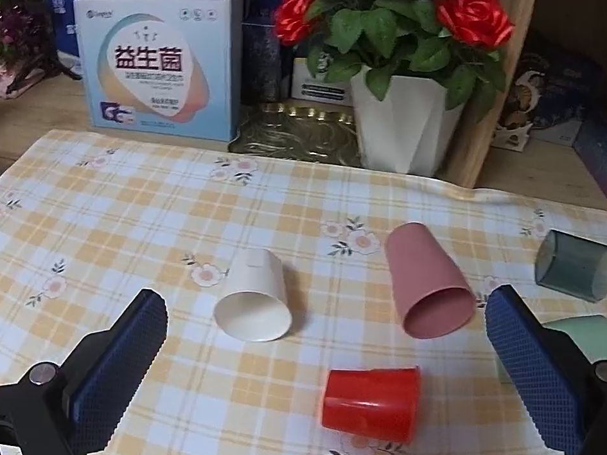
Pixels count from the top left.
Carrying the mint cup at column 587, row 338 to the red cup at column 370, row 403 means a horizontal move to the left in the frame.
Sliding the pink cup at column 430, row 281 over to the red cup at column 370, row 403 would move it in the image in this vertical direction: down.
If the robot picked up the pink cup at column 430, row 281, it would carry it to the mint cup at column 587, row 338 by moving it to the right in the frame.
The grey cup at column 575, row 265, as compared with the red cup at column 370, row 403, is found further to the right in the image.
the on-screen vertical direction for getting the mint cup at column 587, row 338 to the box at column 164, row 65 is up
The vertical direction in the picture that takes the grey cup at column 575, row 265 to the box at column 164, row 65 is up.
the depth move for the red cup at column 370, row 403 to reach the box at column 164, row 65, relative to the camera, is farther
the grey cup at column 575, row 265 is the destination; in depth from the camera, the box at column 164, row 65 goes closer
